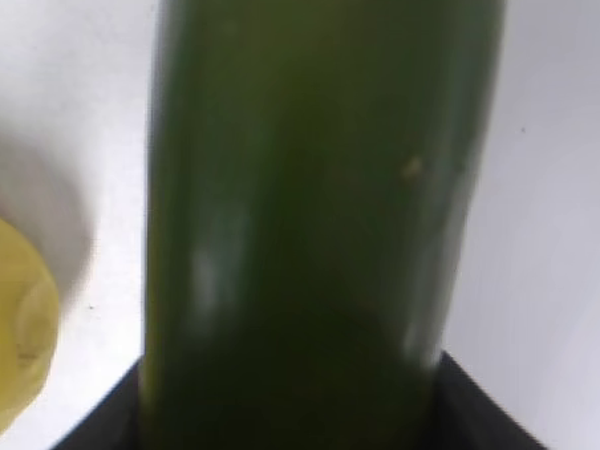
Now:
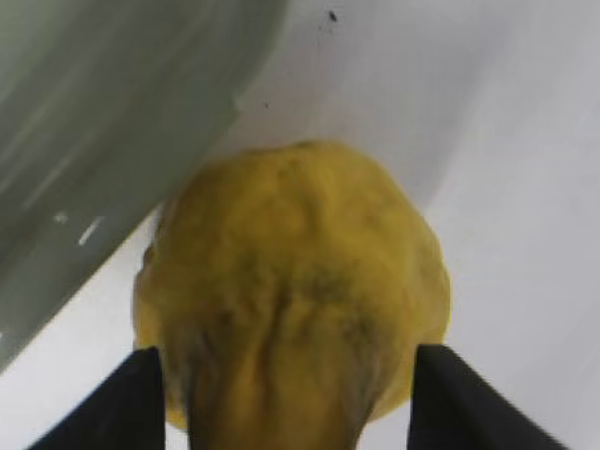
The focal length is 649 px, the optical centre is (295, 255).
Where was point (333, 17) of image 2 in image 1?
out of view
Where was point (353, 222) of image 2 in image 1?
out of view
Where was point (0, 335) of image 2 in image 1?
out of view
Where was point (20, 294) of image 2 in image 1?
out of view
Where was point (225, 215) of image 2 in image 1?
out of view
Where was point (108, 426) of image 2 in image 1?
on the gripper
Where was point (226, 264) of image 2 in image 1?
out of view
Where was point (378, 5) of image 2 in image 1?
out of view
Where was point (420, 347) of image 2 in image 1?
on the gripper
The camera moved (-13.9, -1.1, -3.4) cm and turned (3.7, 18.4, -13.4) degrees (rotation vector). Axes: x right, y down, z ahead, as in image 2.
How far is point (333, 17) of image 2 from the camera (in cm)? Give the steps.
Same point in image 1: out of view, so can't triangulate
Estimated depth ≈ 15.8 cm
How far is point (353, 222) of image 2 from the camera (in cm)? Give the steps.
Same point in image 1: out of view, so can't triangulate
Estimated depth ≈ 12.6 cm
